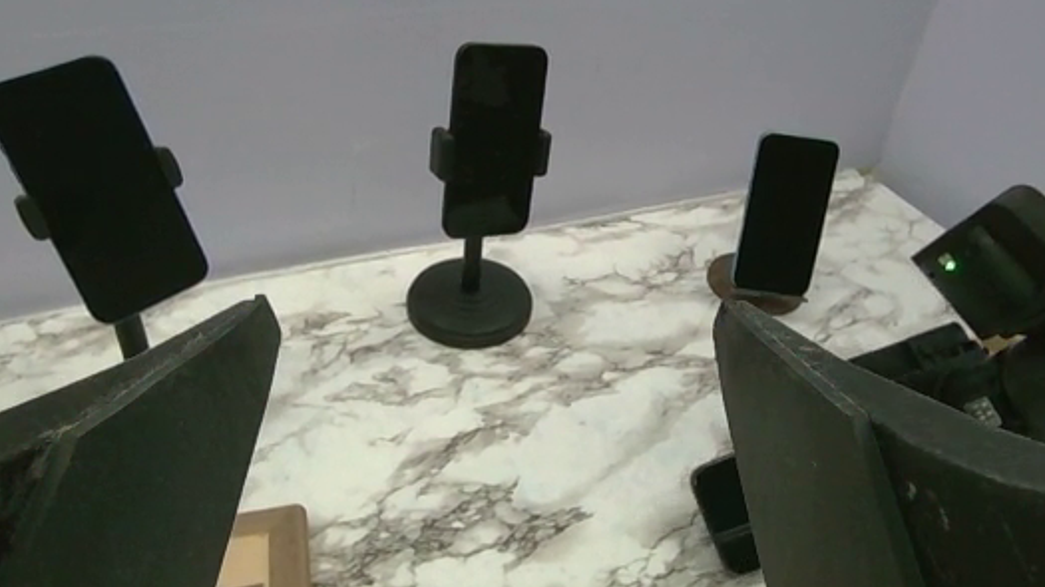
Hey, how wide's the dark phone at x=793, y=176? 0.069 m
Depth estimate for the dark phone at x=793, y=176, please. 0.681 m
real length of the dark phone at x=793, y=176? 0.144 m
